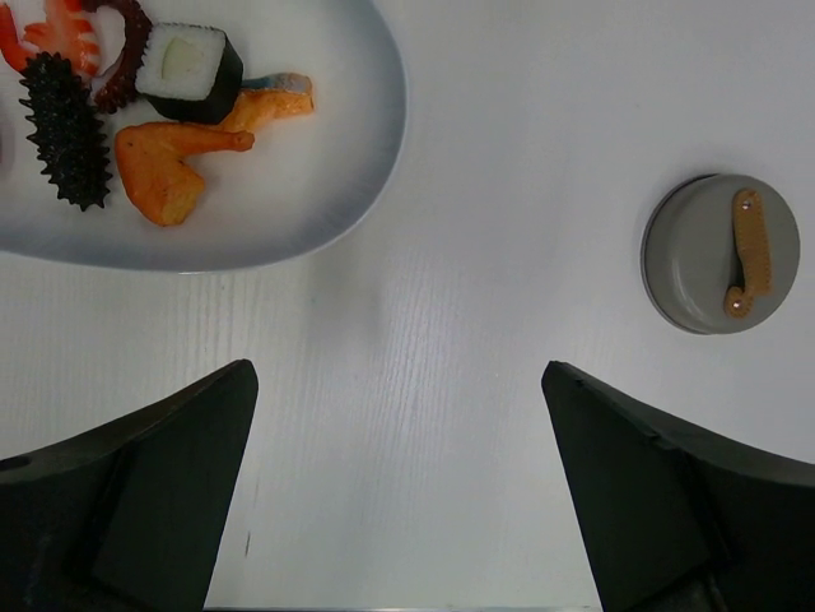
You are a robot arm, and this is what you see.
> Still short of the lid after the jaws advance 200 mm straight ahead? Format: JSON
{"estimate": false}
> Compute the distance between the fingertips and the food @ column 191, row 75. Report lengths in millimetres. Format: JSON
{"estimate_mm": 191}
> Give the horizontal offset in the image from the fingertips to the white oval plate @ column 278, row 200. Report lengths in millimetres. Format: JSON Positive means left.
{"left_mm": 73}
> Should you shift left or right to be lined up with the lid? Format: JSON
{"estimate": "right"}
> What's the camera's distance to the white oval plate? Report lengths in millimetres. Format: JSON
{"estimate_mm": 280}
